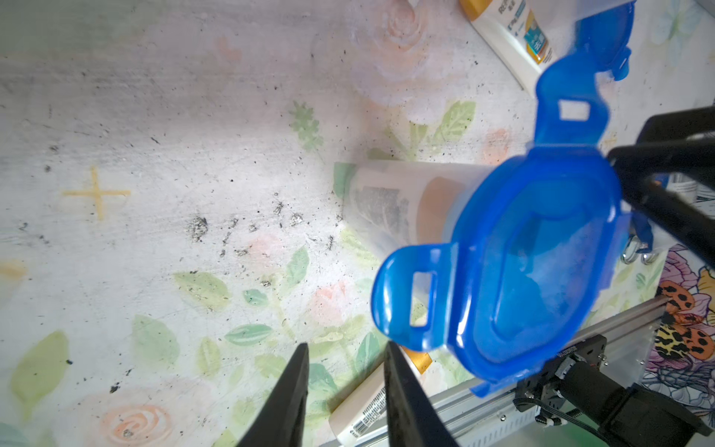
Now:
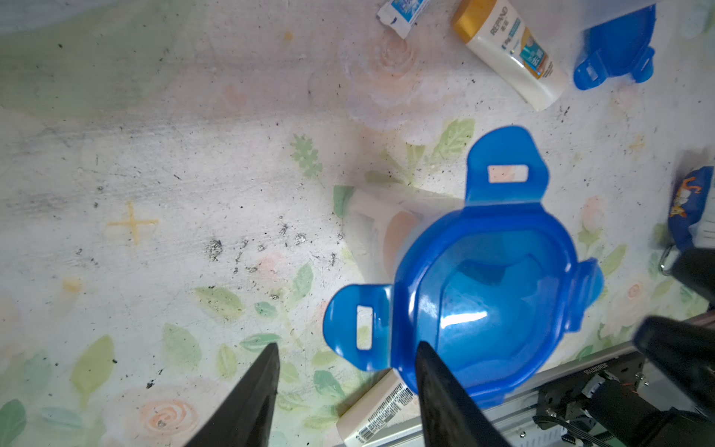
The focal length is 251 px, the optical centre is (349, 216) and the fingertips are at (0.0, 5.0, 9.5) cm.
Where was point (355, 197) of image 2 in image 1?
[359, 175]
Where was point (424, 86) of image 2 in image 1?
[429, 63]
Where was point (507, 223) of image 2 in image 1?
[568, 169]
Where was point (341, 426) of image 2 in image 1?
[334, 422]
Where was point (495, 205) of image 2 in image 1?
[559, 147]
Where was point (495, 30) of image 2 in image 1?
[503, 9]
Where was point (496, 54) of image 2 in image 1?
[502, 35]
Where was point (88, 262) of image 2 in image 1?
[35, 239]
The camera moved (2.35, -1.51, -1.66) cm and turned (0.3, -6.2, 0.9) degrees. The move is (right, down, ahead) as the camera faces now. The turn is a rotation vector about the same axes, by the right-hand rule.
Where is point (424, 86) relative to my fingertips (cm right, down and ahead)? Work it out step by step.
Same point in image 1: (429, 63)
Lens distortion: small
Corrected for the turn = (429, 63) rotated by (-0.3, 6.2, -0.9) degrees = (457, 57)
Shift in x = 457 - 424 = 33 px
Pixels from centre = 457 - 349 = 108 px
Depth = (focal length · move right - pixels from centre · move ahead) / shift = (251 · 2.35 - 108 · (-1.66)) / 33 = (589.85 - (-179.28)) / 33 = 769.13 / 33 = 23.3 cm
Right of the camera ≈ 7.0 cm
Down from the camera ≈ -11.3 cm
Offset = (right, down, depth) - fingertips = (7.0, -11.3, 23.3) - (0.0, 5.0, 9.5) = (7.0, -16.3, 13.8) cm
If I closed now, would that point be between the fingertips? no
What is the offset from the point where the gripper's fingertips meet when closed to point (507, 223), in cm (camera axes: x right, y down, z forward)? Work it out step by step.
Same point in image 1: (568, 169)
Lens distortion: small
Corrected for the turn = (568, 169) rotated by (-0.3, 6.2, -0.9) degrees = (620, 161)
Shift in x = 620 - 507 = 113 px
Pixels from centre = 620 - 349 = 271 px
Depth = (focal length · move right - pixels from centre · move ahead) / shift = (251 · 2.35 - 271 · (-1.66)) / 113 = (589.85 - (-449.86)) / 113 = 1039.71 / 113 = 9.2 cm
Right of the camera = (x - centre x) · depth / focal length = (507 - 349) · 9.2 / 251 = 5.8 cm
Down from the camera = (y - centre y) · depth / focal length = (223 - 216) · 9.2 / 251 = 0.3 cm
Offset = (right, down, depth) - fingertips = (5.8, 0.3, 9.2) - (0.0, 5.0, 9.5) = (5.8, -4.7, -0.3) cm
If I closed now, would that point be between the fingertips? no
